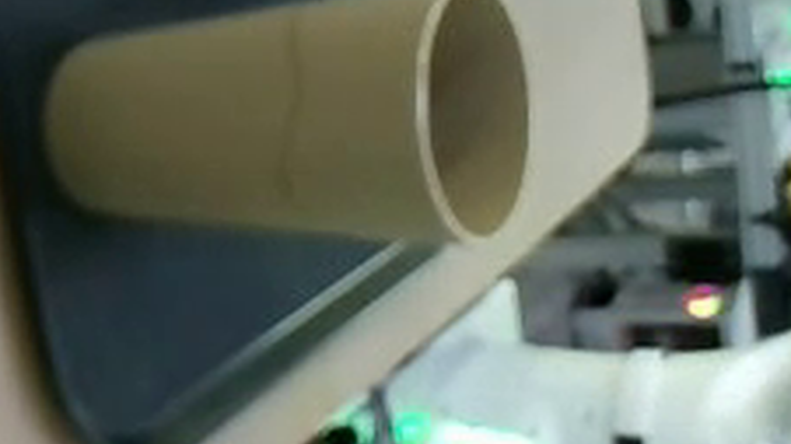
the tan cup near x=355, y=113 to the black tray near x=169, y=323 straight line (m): 0.18
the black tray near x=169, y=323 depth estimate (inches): 20
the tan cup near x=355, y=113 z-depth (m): 0.37
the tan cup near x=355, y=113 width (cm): 7
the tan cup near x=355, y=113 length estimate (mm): 169
